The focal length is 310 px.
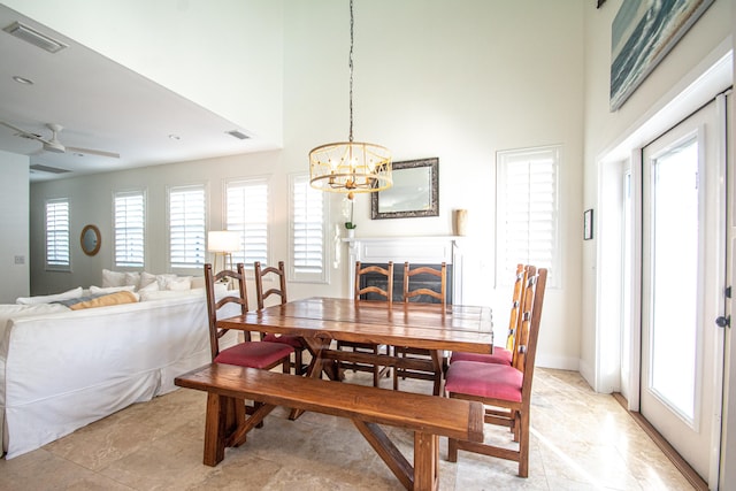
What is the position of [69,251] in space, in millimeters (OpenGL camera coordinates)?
(-6187, -119, -6473)

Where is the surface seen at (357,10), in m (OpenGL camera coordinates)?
(-0.15, 3.22, -4.29)

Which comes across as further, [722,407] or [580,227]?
[580,227]

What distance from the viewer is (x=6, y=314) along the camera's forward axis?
2.13 meters

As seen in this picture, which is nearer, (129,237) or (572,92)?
(572,92)

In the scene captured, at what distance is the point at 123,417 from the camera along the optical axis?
7.64 feet

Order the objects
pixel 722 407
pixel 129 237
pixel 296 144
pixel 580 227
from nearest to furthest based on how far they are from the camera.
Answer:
pixel 722 407 < pixel 580 227 < pixel 296 144 < pixel 129 237

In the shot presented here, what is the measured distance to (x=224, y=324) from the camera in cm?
216

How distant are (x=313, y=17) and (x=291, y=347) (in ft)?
15.2

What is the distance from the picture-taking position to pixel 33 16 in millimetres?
2033

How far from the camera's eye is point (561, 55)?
3.34 m

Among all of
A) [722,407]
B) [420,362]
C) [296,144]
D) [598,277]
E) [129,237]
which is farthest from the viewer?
[129,237]

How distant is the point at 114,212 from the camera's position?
6023mm

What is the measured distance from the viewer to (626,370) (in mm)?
2629

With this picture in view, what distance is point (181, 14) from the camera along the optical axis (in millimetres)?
3072

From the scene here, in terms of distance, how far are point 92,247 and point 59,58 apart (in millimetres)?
5051

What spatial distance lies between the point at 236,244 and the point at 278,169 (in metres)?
1.29

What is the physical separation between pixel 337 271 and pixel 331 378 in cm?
200

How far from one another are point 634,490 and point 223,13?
5.30m

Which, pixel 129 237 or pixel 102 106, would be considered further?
pixel 129 237

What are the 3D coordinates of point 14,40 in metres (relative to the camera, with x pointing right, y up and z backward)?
(-2.55, 1.48, -2.26)

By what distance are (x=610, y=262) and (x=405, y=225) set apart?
2.12 m

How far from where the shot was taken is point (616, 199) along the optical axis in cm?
276
